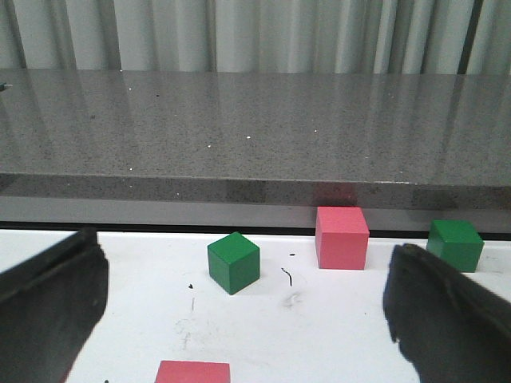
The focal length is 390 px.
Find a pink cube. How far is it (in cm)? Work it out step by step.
Pixel: (341, 227)
Opposite edges: (342, 207), (342, 269)
Apparent span = 269 - 207 = 62 px
True span: about 8.2 cm
Distance = focal length * true span / apparent span = 390 * 8.2 / 62 = 51.6 cm
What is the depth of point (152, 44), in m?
1.113
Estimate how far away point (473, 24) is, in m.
1.030
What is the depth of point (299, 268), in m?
0.522
